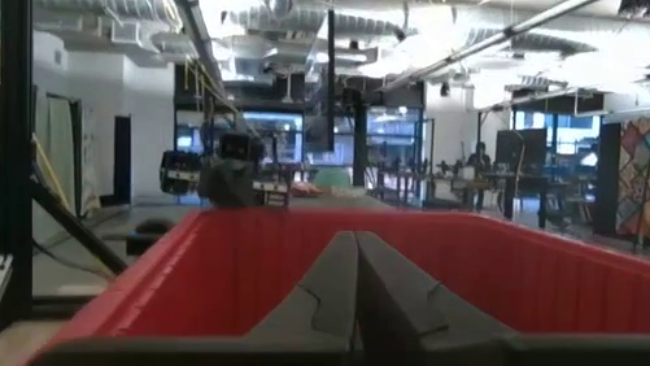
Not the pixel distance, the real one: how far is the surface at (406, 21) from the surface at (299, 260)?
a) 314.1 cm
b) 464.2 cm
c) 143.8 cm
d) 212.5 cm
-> b
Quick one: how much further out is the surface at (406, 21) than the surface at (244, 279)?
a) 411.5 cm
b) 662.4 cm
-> a
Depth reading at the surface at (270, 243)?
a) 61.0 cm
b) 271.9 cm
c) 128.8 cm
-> a
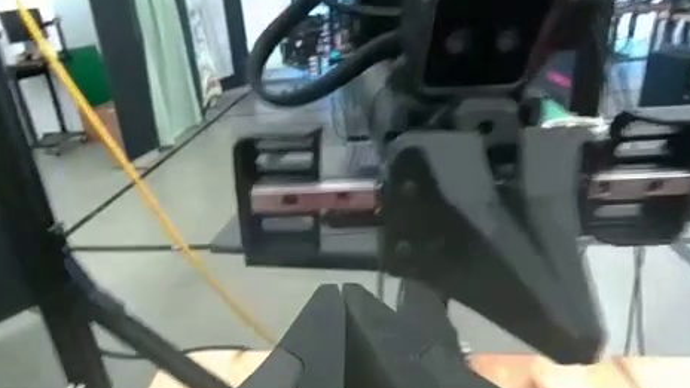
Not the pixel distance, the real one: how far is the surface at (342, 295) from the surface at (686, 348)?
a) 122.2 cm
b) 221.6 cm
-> b
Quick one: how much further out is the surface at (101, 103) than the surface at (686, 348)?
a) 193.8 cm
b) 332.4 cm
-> b
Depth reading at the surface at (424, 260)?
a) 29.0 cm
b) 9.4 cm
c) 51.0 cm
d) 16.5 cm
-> d
